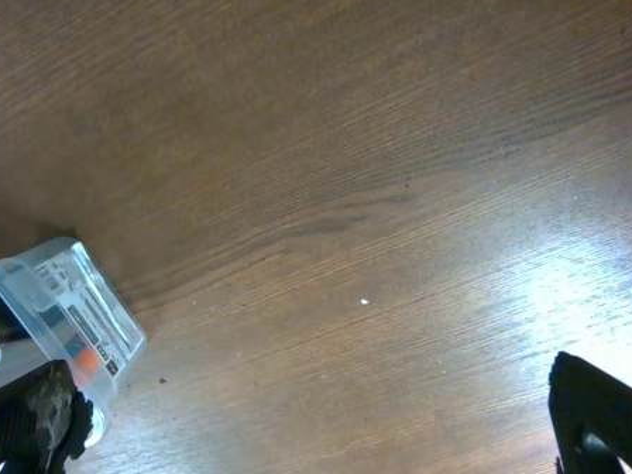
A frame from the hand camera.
**What advance is still needed to bring the fingertips level with the container at (43, 295)?**
16.2 cm

**From the wrist camera view, is the container at (43, 295) on the gripper's left side? (Y/N)**
Y

